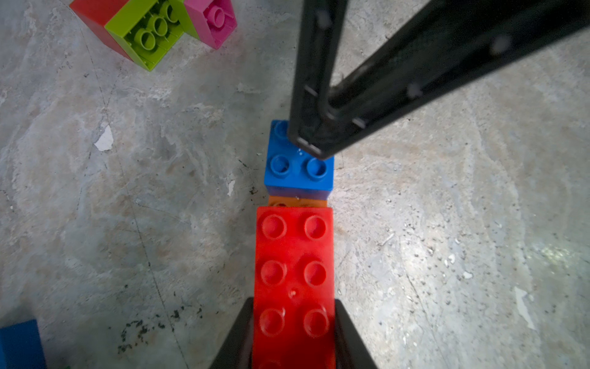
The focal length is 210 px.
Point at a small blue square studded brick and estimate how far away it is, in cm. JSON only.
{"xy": [298, 176], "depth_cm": 9.4}
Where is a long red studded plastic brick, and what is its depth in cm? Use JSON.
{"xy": [293, 282], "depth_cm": 8.0}
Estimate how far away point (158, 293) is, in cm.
13.8
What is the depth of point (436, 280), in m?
0.13
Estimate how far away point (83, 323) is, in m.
0.14
